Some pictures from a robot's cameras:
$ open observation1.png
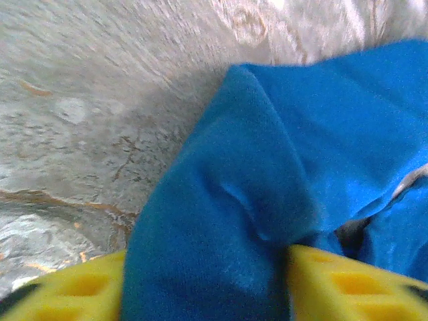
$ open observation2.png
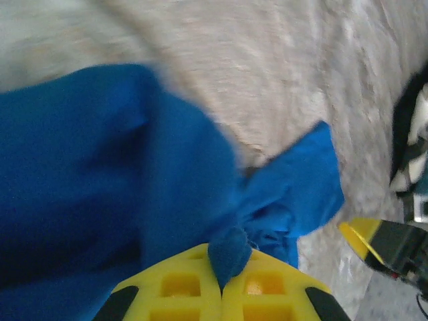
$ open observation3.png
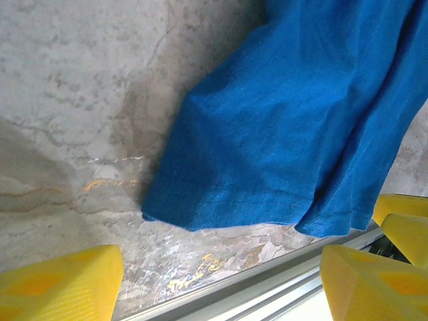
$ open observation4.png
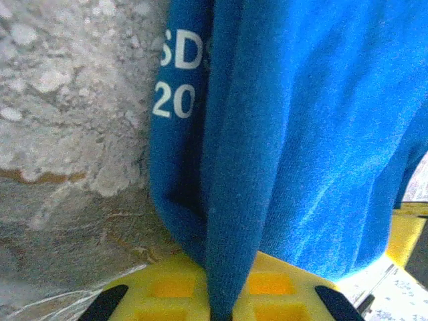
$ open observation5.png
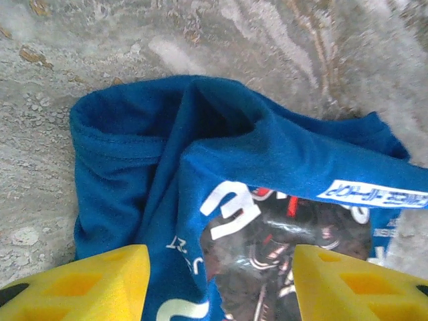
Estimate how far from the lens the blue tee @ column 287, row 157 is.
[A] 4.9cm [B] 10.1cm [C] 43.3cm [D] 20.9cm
B
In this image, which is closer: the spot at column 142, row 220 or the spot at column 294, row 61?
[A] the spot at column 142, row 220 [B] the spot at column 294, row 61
A
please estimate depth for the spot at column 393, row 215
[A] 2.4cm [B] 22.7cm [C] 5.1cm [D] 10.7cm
B
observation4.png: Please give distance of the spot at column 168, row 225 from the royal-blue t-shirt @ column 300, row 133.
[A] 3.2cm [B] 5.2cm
B
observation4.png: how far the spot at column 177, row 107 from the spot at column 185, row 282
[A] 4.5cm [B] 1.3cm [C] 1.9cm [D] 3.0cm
A
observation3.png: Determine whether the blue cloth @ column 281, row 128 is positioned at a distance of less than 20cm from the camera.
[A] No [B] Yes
B
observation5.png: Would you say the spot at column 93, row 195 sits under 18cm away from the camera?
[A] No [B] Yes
B
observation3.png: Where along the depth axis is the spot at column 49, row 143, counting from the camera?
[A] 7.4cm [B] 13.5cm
A
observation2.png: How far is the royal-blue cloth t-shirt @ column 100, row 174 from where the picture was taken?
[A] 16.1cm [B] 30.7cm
A
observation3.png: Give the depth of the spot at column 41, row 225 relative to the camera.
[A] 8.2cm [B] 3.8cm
A
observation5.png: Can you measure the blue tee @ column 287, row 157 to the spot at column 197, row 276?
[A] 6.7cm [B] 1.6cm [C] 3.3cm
A
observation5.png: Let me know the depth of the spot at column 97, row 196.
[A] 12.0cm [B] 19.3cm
A
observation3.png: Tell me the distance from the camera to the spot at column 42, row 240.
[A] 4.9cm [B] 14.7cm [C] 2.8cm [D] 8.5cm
D
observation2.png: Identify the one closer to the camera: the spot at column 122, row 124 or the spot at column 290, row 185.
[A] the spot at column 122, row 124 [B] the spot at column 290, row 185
A
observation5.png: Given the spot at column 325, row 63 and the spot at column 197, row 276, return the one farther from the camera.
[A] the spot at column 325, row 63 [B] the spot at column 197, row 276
A
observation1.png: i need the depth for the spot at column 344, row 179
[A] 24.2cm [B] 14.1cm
B
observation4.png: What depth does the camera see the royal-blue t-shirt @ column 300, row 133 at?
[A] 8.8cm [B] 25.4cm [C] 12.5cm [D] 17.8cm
A
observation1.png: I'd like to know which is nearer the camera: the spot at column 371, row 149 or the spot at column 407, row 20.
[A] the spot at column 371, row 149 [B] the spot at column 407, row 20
A
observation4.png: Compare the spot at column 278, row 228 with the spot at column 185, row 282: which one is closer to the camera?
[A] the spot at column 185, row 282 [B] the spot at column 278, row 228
A
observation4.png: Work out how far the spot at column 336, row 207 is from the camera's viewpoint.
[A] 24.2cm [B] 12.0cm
B
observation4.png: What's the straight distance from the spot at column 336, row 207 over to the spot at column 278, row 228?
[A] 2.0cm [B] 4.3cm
B
